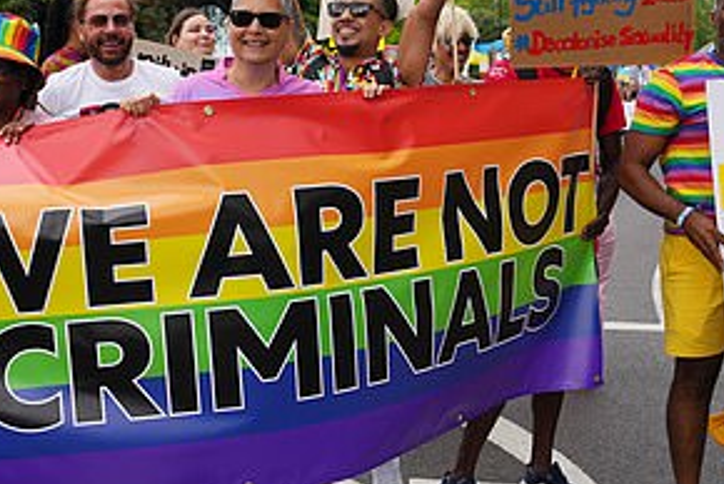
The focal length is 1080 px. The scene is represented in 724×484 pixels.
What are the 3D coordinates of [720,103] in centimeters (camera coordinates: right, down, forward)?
(120, -47, 382)

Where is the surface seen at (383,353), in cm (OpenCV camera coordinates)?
(6, 34, 338)

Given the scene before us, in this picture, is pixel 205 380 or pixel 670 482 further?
pixel 670 482

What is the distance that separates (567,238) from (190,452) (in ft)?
5.35

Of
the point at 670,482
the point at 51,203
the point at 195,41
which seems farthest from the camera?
the point at 195,41

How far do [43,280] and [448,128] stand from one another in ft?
4.67

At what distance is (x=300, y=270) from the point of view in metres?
3.26

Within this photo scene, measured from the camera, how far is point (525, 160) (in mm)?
3841

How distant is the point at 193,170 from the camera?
3.22 meters

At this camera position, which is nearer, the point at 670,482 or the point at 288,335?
the point at 288,335

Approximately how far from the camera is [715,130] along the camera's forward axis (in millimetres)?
3827

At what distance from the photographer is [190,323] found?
3.14 meters

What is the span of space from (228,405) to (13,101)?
48.6 inches

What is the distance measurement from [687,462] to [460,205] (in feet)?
4.23

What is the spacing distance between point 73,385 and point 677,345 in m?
2.16

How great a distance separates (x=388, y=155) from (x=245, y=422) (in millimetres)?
956

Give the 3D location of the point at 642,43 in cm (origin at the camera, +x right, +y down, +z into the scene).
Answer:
(107, -77, 432)

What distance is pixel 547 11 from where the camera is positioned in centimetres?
426

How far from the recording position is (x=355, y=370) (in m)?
3.32

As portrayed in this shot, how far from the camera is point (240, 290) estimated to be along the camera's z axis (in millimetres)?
3194

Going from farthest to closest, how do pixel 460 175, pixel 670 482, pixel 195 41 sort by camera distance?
pixel 195 41, pixel 670 482, pixel 460 175

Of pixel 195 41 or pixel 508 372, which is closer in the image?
pixel 508 372

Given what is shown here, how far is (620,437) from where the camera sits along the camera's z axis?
5.37 meters
